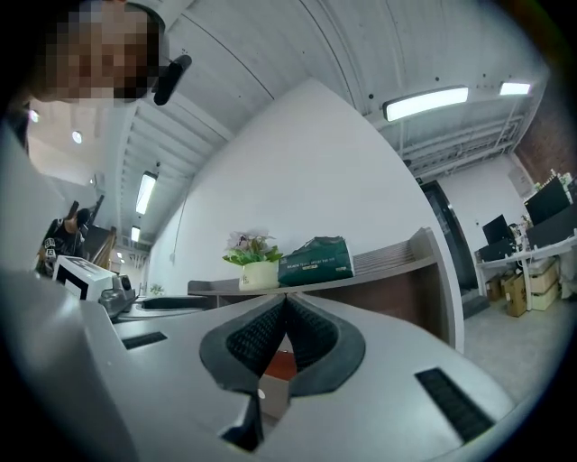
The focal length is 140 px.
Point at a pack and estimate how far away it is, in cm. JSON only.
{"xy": [315, 261], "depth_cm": 27.1}
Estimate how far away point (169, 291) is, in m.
1.103
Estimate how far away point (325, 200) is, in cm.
43.6
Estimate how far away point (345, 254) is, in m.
0.251
